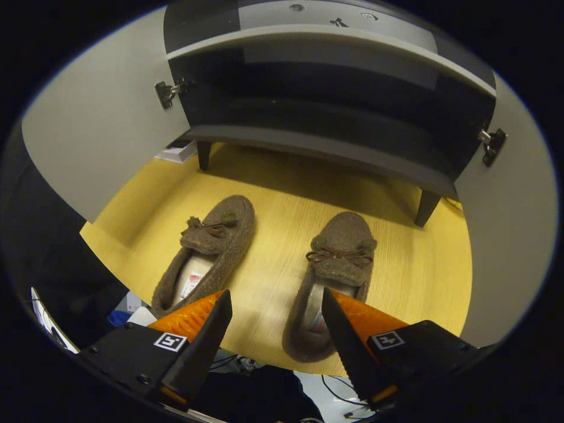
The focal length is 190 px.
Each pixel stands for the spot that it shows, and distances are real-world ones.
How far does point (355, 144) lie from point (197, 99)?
0.968 feet

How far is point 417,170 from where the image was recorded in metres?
0.21

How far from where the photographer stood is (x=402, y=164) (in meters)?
0.22

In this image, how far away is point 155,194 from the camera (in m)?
0.35

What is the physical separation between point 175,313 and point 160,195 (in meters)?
0.34

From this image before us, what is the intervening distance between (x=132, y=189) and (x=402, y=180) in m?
0.56

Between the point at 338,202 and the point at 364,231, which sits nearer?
the point at 364,231

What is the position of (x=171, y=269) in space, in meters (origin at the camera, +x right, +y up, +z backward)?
(-0.134, -0.081, -0.191)

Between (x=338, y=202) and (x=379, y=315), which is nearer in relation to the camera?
(x=379, y=315)

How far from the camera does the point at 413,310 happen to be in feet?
0.65

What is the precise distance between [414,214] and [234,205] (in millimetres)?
348

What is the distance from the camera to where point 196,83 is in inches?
9.46

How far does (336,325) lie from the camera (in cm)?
10.1

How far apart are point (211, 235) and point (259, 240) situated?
3.86 inches

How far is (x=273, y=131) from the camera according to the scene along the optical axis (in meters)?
0.27

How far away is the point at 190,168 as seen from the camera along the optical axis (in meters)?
0.40

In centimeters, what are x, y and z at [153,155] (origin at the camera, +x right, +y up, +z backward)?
(-20.1, 10.2, -23.3)

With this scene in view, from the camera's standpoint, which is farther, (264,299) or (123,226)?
(123,226)

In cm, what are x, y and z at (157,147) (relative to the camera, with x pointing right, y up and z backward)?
(-19.6, 11.7, -23.5)

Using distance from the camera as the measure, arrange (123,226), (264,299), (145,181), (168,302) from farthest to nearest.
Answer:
(145,181) → (123,226) → (264,299) → (168,302)

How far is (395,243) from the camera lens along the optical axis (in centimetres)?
27.9

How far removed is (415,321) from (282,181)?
0.38 m

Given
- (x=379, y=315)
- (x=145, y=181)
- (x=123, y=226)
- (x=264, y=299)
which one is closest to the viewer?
(x=379, y=315)
